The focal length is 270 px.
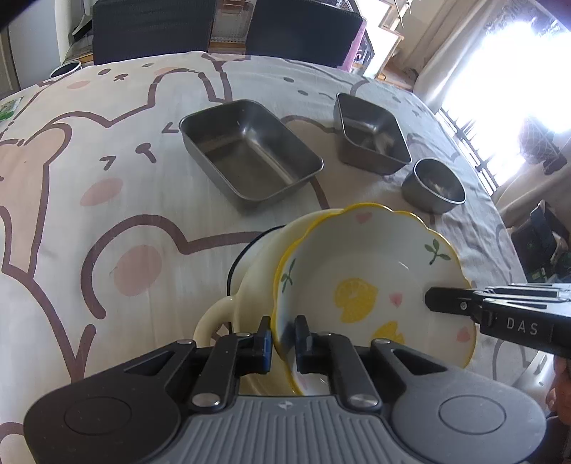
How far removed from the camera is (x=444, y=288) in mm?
167

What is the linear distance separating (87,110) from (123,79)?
94 mm

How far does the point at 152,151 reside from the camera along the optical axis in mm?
259

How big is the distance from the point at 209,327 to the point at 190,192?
161mm

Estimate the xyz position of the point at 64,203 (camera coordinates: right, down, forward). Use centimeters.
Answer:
(-23.2, -6.0, 20.4)

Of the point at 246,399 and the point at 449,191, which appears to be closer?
the point at 246,399

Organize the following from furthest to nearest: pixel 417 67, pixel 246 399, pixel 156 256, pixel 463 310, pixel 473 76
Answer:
pixel 417 67 → pixel 473 76 → pixel 156 256 → pixel 463 310 → pixel 246 399

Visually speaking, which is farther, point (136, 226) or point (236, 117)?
point (236, 117)

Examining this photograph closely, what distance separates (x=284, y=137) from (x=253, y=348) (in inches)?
9.56

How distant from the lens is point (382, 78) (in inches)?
74.42

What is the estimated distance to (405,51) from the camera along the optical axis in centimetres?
198.6

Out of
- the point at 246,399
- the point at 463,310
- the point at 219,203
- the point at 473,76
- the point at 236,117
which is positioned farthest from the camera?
the point at 473,76

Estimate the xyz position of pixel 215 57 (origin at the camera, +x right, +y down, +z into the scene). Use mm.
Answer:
(-128, -377, 375)

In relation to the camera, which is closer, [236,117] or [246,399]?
[246,399]

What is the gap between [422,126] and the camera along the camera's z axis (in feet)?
1.556

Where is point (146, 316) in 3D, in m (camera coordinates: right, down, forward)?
(-0.112, 0.045, 0.193)

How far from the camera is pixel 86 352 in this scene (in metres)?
0.164

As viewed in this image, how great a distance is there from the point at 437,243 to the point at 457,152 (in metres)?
0.481

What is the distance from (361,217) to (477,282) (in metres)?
0.282

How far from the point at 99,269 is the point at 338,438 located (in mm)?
231

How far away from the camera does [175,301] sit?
0.676 feet

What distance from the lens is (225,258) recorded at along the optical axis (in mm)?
234

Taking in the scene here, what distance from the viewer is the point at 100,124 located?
255mm
